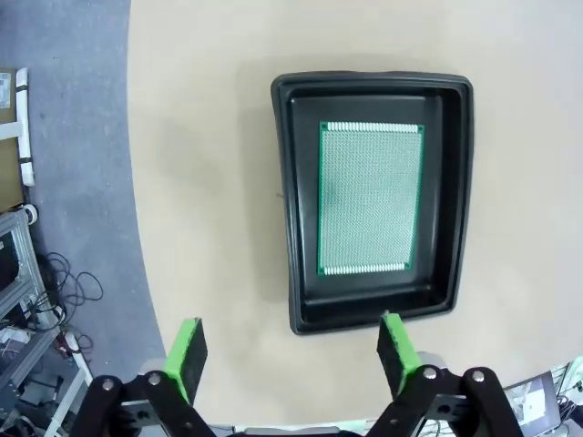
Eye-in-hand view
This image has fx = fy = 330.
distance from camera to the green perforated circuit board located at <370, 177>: 9 in.
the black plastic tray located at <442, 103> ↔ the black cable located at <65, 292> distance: 62 in.
